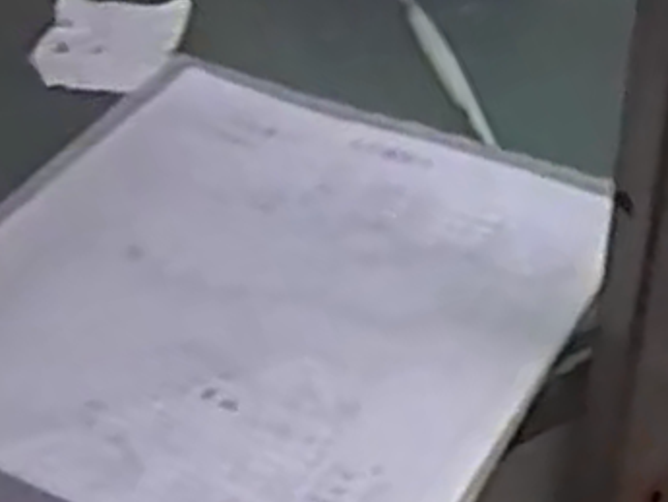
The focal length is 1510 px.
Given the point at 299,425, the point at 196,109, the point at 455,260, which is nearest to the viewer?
the point at 299,425

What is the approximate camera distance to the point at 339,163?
594 mm

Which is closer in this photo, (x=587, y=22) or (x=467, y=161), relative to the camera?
(x=467, y=161)

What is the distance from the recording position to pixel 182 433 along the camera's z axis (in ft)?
1.585

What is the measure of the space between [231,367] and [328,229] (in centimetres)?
7.9

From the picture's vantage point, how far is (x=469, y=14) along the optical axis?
0.756 metres

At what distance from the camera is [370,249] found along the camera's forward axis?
557 millimetres

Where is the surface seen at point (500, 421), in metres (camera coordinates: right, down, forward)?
(0.054, 0.055, 0.485)

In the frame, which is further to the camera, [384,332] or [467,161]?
[467,161]

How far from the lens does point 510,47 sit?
770mm

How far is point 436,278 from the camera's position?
54.8 centimetres

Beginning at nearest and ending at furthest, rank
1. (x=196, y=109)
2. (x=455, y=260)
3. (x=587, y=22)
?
(x=455, y=260) < (x=196, y=109) < (x=587, y=22)

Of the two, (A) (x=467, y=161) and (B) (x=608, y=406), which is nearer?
(B) (x=608, y=406)

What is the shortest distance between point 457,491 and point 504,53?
36.0 centimetres

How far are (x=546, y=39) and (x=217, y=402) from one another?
35.1 cm

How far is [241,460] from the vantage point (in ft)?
1.556

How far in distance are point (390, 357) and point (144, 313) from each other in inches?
3.42

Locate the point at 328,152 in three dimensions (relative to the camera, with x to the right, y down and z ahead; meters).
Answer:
(-0.002, -0.039, 0.599)

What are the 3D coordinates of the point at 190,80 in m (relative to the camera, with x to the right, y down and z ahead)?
(-0.060, -0.071, 0.638)

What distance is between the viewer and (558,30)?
0.766 metres

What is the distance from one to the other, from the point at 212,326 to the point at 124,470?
0.069m

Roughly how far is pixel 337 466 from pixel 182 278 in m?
0.107

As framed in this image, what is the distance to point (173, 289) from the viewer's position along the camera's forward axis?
53.6cm
